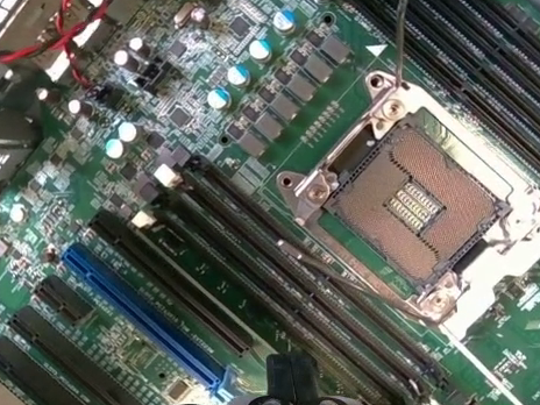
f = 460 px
Can you estimate how far the processor socket at column 416, row 201 is from the spot at pixel column 537, row 343 (inches)? Just the number.
Answer:
3.3
Depth reading at the processor socket at column 416, row 201 (inches)? Just the number.
Answer:
7.8
Looking at this photo, what's the depth of the spot at pixel column 150, row 23 (inches)? Just the number.
Answer:
7.7
